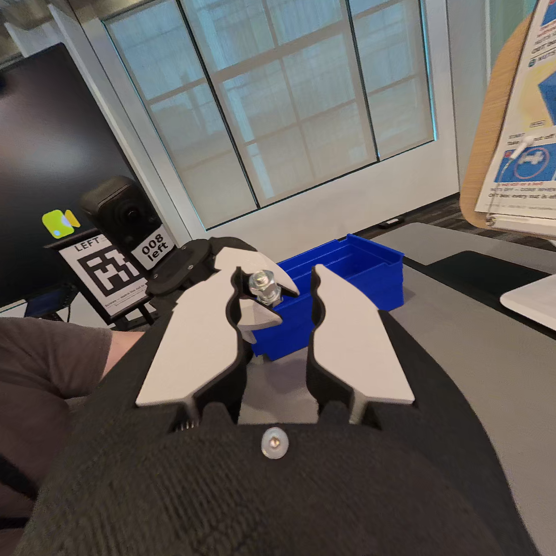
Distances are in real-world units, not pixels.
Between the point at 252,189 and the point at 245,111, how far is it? Roughly 0.79 m in a straight line.
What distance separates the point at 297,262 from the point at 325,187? It comes to 2.53 m.
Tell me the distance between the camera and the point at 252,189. I'd say 2.80 m.
